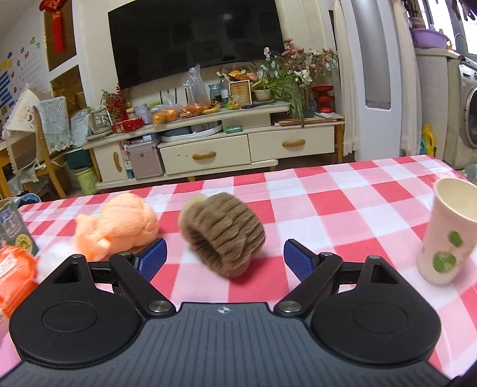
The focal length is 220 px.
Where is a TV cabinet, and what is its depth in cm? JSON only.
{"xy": [215, 148], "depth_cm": 126.6}
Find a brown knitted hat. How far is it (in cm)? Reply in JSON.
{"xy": [223, 231], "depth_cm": 17.8}
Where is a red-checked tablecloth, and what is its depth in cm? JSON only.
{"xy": [343, 205], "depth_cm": 26.1}
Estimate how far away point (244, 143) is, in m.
1.245
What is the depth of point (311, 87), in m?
1.204
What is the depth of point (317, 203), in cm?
27.7
